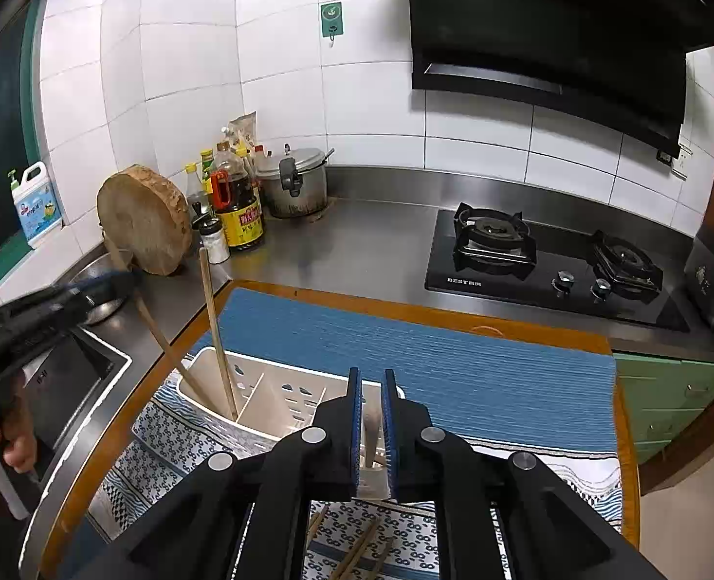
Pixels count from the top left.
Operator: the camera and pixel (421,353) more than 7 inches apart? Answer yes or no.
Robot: yes
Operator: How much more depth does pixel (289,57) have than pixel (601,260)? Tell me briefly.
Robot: It's 5.9 inches farther away.
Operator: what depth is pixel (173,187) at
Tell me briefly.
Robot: It's about 22.9 inches away.
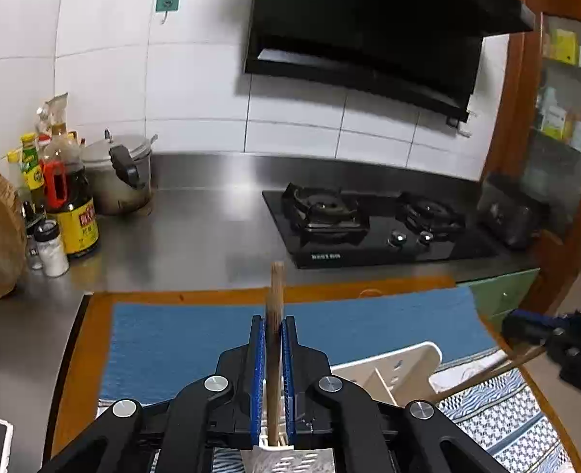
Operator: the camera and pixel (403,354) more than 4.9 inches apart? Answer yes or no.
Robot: yes
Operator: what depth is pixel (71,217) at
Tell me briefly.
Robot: It's about 19.2 inches away.
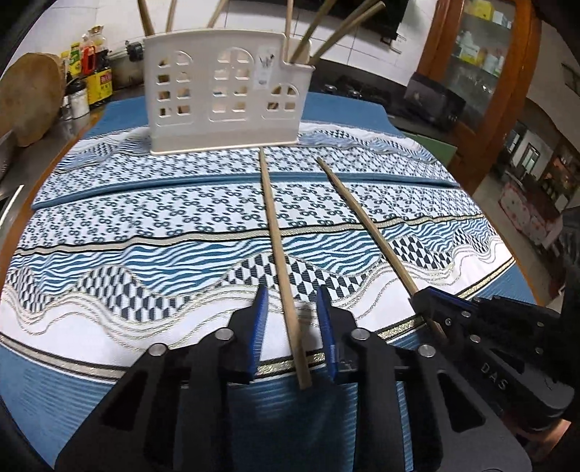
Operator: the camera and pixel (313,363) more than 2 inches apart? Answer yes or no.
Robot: yes
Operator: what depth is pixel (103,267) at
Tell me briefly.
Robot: It's about 4.8 inches away.
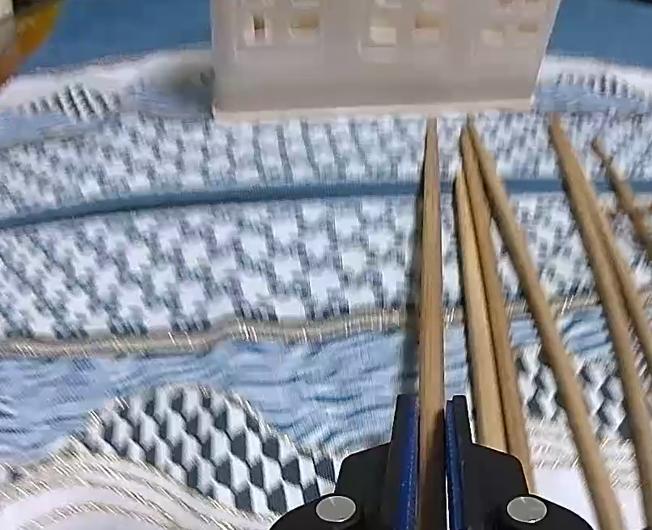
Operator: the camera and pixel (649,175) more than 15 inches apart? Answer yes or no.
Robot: no
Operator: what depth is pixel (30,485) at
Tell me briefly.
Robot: It's about 5.1 inches away.
